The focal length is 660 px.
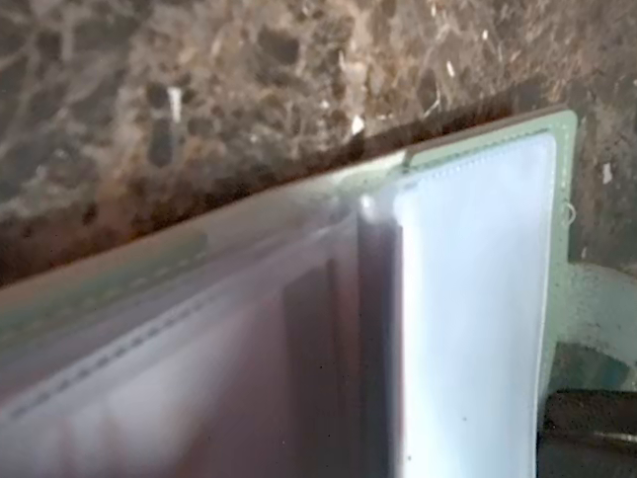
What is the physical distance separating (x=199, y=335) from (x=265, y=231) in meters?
0.017

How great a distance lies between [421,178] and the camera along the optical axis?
11.8cm

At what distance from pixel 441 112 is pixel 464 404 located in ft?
0.194

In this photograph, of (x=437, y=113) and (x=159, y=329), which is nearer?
(x=159, y=329)

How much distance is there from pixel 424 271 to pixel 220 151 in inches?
1.88

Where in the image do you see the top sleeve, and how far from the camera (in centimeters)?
(475,324), 14.1 centimeters

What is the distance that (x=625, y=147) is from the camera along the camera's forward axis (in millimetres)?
202

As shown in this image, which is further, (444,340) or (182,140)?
(444,340)

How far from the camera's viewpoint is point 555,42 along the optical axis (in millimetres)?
156

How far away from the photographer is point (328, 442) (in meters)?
0.114

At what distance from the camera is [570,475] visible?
17.0cm

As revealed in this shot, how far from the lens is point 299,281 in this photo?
0.101 m

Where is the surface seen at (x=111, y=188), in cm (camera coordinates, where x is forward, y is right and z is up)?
(8.4, -2.5, 0.6)

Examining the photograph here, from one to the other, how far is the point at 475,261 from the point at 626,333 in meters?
0.054

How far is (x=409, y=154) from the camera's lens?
0.120 m

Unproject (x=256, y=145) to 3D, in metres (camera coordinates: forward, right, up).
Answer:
(0.098, -0.009, 0.013)

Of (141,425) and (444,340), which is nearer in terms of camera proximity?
(141,425)

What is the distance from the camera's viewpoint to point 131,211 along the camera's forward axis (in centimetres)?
8.7
